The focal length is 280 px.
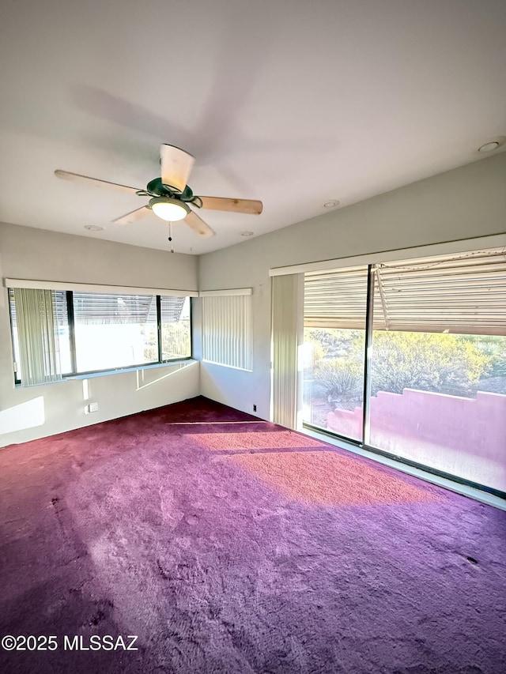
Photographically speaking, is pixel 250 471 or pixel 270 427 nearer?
pixel 250 471

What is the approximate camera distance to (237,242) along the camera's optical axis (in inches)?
161

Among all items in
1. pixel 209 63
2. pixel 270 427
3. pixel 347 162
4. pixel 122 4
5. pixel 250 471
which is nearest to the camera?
pixel 122 4

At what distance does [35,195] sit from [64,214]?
18.7 inches

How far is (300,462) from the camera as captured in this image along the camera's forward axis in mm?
2941

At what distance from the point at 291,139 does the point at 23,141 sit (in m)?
1.63

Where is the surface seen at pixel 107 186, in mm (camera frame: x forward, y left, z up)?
(1719, 900, 926)

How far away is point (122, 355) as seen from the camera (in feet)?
14.1

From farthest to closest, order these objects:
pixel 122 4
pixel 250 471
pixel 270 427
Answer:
1. pixel 270 427
2. pixel 250 471
3. pixel 122 4

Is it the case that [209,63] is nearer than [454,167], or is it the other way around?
[209,63]

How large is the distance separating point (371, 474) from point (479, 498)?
84cm

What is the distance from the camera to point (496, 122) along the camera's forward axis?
1640mm

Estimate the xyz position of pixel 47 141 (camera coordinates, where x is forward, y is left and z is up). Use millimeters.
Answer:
(1690, 1249, 1189)

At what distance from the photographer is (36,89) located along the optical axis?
132cm

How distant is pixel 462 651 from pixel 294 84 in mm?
2833

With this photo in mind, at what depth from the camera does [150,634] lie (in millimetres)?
1405

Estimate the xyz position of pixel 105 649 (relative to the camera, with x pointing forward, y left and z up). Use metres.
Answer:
(1.34, 0.71, -1.51)

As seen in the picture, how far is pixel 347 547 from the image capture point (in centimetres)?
190

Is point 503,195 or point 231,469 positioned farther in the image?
point 231,469

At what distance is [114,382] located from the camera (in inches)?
159

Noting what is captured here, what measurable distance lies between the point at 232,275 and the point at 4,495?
353 centimetres

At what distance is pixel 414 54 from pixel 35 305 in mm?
4080

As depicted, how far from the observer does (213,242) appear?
4.08 metres
